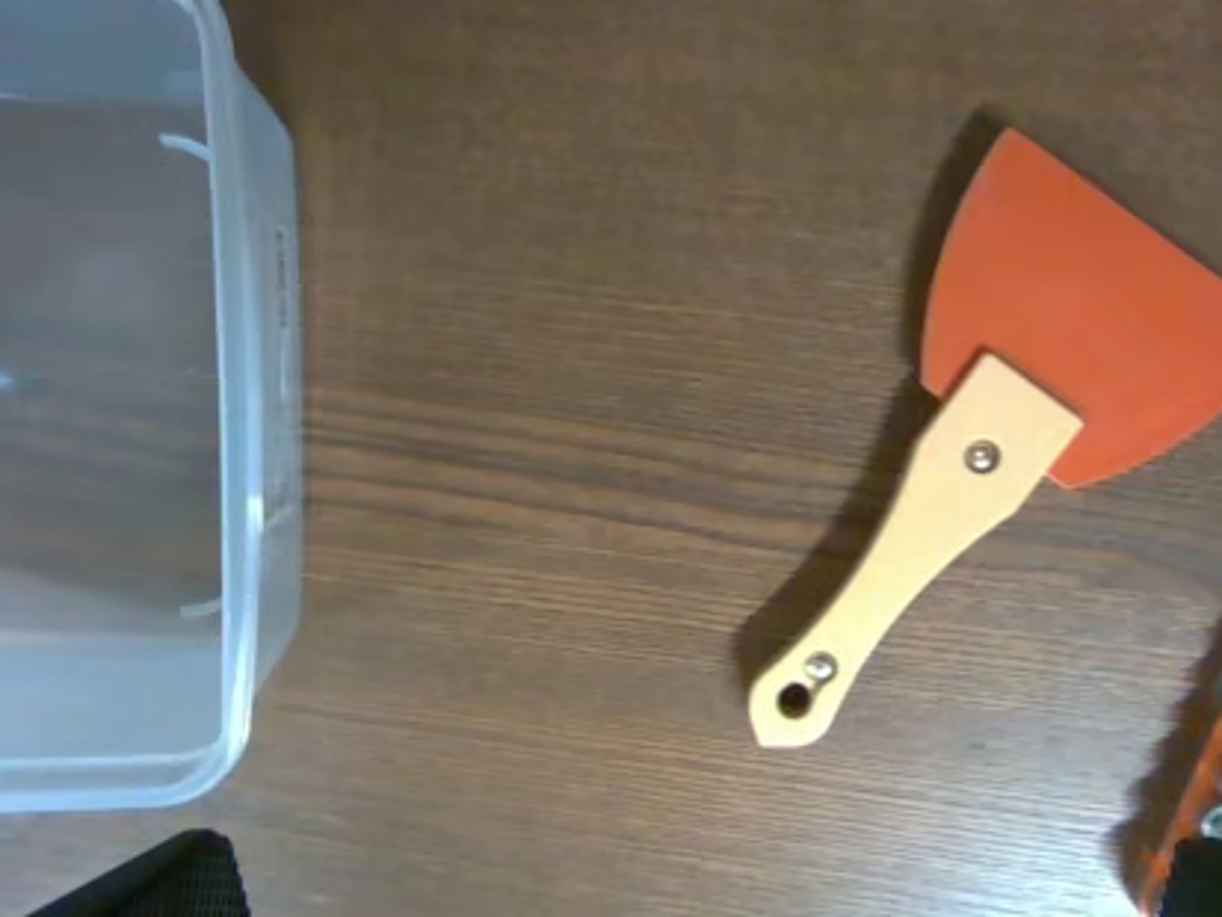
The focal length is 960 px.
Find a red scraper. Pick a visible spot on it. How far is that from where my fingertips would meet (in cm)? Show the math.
Where the fingertips would meet: pixel (690, 882), depth ~ 9.5 cm
Red scraper: pixel (1099, 344), depth ~ 26.9 cm
Ahead = object depth - fingertip depth = 26.9 - 9.5 = 17.4 cm
Right of the fingertips ~ 11.4 cm
Down from the fingertips ~ -8.7 cm
Total distance = sqrt(ahead**2 + right**2 + down**2) = sqrt(17.4**2 + 11.4**2 + (-8.7)**2) = 22.5 cm
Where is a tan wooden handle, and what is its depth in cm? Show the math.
Position in the image: (1001, 430)
Opposite edges: (758, 741), (1035, 386)
Span in pixels = sqrt((1035 - 758)**2 + (741 - 386)**2) = 450 px
Actual span ~ 12.9 cm
Depth = focal length * actual span / span in pixels = 960 * 12.9 / 450 = 27.5 cm
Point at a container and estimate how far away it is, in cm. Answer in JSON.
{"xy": [28, 276], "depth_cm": 30.8}
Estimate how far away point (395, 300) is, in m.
0.299
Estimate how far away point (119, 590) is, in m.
0.315
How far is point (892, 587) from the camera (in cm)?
27.8
